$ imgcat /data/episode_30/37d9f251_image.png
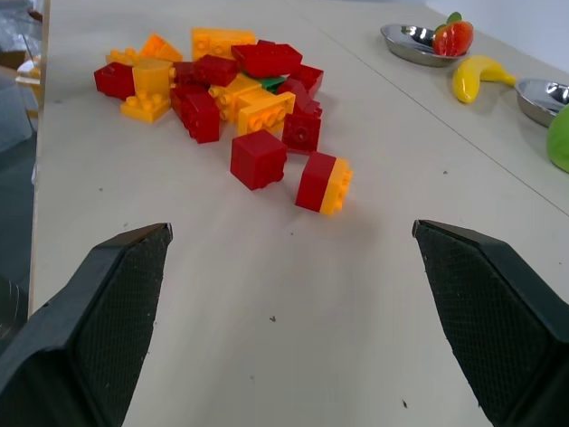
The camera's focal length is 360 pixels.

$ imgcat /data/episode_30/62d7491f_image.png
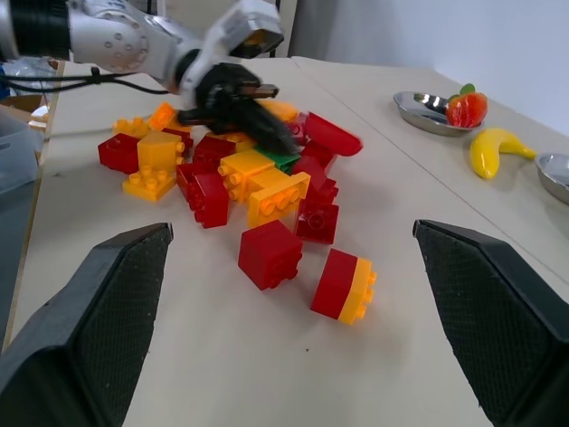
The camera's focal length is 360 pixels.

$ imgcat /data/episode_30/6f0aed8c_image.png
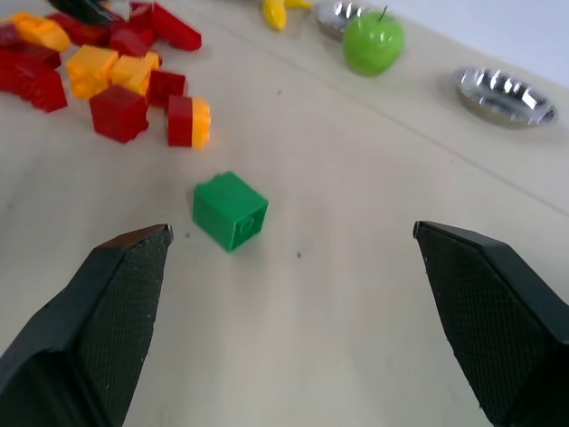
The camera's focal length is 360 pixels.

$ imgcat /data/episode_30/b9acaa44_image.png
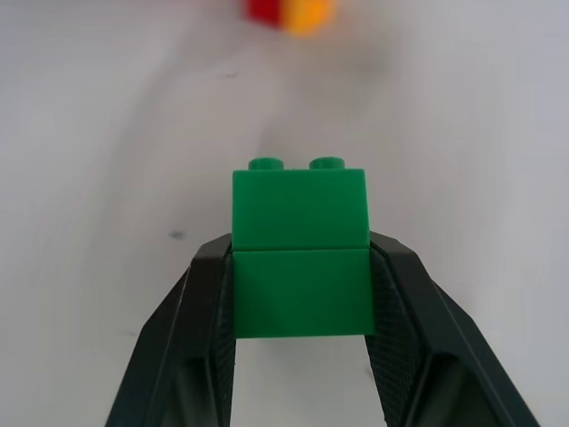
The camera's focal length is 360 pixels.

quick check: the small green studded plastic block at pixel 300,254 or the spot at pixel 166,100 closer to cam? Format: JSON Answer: {"estimate": "small green studded plastic block at pixel 300,254"}
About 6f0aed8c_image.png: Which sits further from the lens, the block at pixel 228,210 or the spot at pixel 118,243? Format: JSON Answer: {"estimate": "block at pixel 228,210"}
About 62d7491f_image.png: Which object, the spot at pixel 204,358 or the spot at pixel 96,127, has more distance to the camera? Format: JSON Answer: {"estimate": "spot at pixel 96,127"}
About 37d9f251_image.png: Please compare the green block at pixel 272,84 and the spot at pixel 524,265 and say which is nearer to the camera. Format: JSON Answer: {"estimate": "spot at pixel 524,265"}
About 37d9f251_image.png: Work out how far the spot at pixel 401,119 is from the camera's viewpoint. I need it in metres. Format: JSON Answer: {"estimate_m": 0.402}
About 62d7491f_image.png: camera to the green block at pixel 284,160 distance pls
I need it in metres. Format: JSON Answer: {"estimate_m": 0.326}
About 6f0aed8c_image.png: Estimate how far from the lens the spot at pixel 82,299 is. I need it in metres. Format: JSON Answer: {"estimate_m": 0.062}
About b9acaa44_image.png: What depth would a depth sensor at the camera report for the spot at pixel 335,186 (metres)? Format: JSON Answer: {"estimate_m": 0.085}
